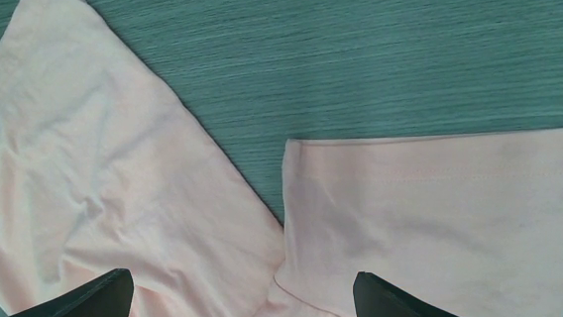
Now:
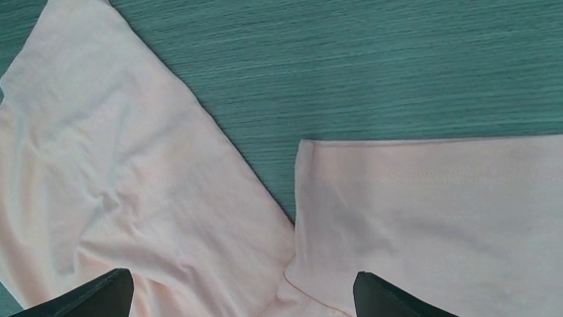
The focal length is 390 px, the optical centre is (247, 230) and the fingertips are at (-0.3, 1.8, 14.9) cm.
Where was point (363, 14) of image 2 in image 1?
[348, 7]
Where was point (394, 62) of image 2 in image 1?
[382, 57]
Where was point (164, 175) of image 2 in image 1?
[148, 179]
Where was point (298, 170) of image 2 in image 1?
[286, 171]
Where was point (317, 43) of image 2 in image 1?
[302, 38]
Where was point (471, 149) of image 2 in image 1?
[462, 145]
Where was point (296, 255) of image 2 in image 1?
[286, 258]
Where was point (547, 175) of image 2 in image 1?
[540, 171]
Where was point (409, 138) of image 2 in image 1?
[399, 135]
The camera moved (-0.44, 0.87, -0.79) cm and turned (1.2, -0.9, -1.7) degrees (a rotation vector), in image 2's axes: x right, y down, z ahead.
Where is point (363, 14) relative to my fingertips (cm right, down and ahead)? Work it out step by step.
Match in image 1: (348, 7)
Lens distortion: small
Corrected for the turn = (348, 7) rotated by (-1.2, 0.9, 1.7) degrees = (360, 20)
Disparity in y = 20 - 14 = 6 px, too small to triangulate
Depth by eye ≈ 26.6 cm
Right of the camera ≈ 8.0 cm
Down from the camera ≈ -14.9 cm
From the fingertips = (right, down, depth) - fingertips = (8.0, -14.9, 26.6) - (-0.3, 1.8, 14.9) = (8.3, -16.7, 11.7) cm
Between the fingers? no
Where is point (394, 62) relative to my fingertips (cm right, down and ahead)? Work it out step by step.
Match in image 1: (382, 57)
Lens distortion: small
Corrected for the turn = (382, 57) rotated by (-1.2, 0.9, 1.7) degrees = (393, 70)
Disparity in y = 70 - 62 = 8 px, too small to triangulate
Depth by eye ≈ 26.3 cm
Right of the camera ≈ 10.1 cm
Down from the camera ≈ -11.4 cm
From the fingertips = (right, down, depth) - fingertips = (10.1, -11.4, 26.3) - (-0.3, 1.8, 14.9) = (10.4, -13.2, 11.4) cm
Between the fingers? no
